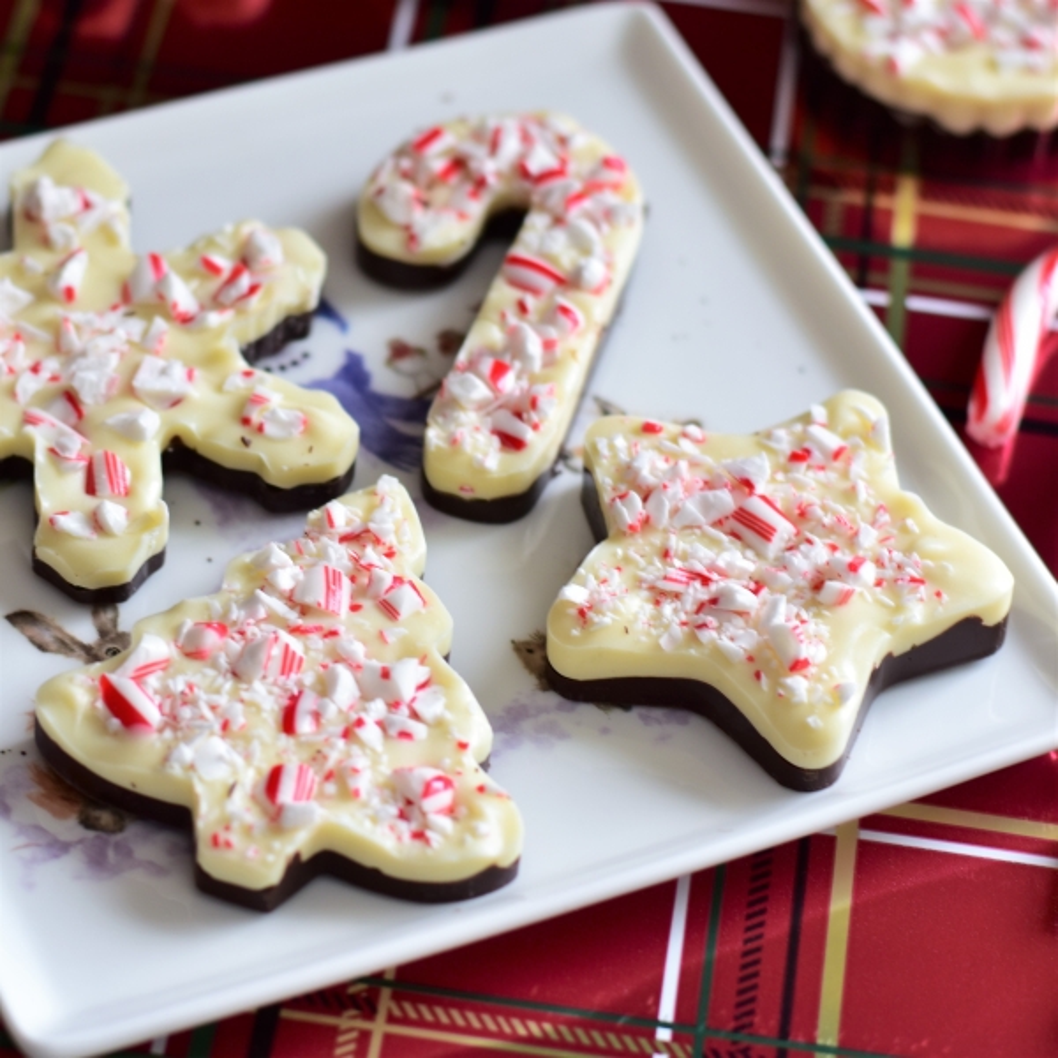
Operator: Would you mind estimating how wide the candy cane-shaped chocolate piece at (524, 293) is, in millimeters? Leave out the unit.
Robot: 45
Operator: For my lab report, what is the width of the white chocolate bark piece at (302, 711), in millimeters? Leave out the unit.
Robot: 65
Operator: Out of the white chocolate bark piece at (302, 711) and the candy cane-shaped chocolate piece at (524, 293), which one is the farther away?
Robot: candy cane-shaped chocolate piece
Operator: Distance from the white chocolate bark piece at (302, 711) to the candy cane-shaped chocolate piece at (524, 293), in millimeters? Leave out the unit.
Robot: 96
